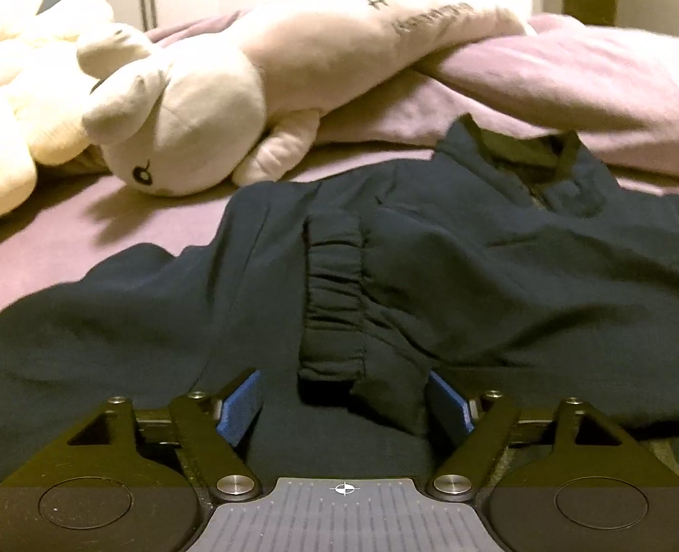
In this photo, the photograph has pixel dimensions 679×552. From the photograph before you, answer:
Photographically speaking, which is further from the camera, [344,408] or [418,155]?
[418,155]

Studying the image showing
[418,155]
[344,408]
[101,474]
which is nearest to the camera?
[101,474]

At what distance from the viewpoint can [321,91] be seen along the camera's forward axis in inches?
13.55

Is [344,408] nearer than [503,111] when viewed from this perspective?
Yes

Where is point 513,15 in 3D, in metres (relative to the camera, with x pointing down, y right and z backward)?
(-0.391, 0.256, -0.402)

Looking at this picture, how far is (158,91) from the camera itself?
26.6cm

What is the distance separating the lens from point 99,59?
24.4cm

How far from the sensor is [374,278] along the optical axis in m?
0.156

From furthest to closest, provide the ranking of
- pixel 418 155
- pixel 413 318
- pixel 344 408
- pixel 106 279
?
pixel 418 155 > pixel 106 279 > pixel 413 318 > pixel 344 408

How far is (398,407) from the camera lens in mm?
127

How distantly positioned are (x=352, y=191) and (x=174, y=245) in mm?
147

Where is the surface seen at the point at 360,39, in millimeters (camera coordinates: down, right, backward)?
(-239, 21, -316)

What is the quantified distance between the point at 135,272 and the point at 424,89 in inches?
14.06

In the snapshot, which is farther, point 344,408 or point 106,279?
point 106,279

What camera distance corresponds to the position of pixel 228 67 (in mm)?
291

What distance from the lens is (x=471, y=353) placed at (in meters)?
0.141

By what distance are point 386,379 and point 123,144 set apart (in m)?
0.306

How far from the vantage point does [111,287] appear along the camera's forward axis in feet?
0.560

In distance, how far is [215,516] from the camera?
0.051m

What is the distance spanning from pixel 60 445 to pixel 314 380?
0.091 meters

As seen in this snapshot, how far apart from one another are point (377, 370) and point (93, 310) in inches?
5.60

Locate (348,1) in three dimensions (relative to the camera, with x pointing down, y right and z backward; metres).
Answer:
(-0.285, 0.009, -0.305)

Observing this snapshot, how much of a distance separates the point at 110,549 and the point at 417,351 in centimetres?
12.8
